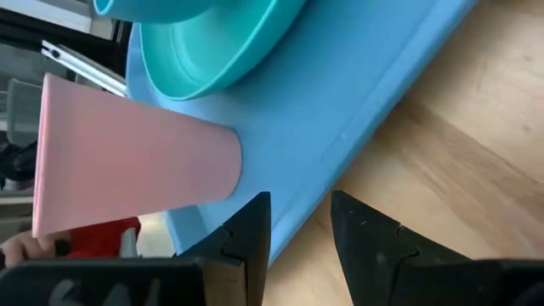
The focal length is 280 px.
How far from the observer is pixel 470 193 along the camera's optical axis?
3.65 inches

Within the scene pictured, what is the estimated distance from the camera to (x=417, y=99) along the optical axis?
106 mm

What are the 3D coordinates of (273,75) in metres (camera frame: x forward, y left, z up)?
(0.172, 0.000, 0.050)

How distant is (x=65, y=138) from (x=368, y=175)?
13.1 centimetres

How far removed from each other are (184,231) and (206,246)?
6.42 inches

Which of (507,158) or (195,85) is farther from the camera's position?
(195,85)

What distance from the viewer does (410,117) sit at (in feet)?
0.35

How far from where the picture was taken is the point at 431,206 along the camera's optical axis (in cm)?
10.2

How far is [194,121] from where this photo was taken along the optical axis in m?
0.17

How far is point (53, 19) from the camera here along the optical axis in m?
0.40

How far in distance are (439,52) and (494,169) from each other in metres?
0.05

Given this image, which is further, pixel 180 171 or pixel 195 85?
pixel 195 85

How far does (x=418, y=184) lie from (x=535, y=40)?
56 millimetres

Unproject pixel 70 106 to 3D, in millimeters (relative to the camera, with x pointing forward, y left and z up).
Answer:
(119, 89, 21)

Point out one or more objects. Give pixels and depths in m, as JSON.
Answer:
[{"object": "cup", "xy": [127, 161], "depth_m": 0.136}]

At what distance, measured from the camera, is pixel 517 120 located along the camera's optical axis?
0.276 feet

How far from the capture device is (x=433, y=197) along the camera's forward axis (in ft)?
0.33

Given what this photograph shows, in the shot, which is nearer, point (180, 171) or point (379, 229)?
point (379, 229)
